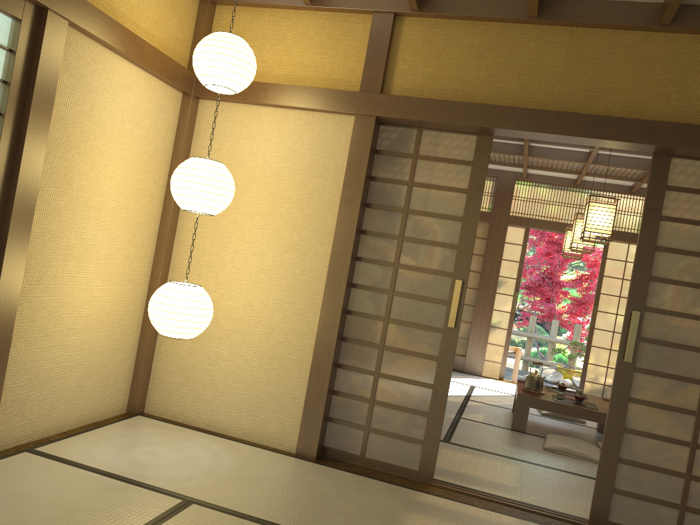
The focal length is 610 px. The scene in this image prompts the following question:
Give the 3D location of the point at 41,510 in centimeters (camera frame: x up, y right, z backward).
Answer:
(-106, -132, -263)

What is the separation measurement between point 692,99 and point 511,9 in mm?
1161

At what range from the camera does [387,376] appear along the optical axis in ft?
13.1

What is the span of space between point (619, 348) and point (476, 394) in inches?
150

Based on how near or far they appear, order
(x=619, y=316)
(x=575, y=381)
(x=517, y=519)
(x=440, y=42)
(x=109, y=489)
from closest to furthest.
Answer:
1. (x=109, y=489)
2. (x=517, y=519)
3. (x=440, y=42)
4. (x=619, y=316)
5. (x=575, y=381)

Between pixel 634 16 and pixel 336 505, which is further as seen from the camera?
pixel 634 16

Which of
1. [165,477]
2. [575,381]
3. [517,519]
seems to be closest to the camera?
[165,477]

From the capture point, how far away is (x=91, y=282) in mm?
3659

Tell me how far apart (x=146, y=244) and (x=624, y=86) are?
124 inches

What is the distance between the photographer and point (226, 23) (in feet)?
14.0

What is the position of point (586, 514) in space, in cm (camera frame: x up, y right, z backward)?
(-155, 145, -378)

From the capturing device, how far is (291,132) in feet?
13.5

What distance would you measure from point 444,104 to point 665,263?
1609 millimetres

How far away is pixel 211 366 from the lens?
4181 mm

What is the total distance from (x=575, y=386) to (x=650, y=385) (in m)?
7.27

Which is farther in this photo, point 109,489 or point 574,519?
point 574,519

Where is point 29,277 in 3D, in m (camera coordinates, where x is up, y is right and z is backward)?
(-0.08, -1.66, -3.19)

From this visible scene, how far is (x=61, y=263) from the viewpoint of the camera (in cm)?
339

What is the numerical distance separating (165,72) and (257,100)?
0.60 metres

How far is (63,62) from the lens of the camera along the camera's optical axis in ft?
10.4

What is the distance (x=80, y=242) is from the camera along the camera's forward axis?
3.51 metres

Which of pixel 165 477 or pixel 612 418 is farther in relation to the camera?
pixel 612 418

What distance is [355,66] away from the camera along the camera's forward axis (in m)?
4.01
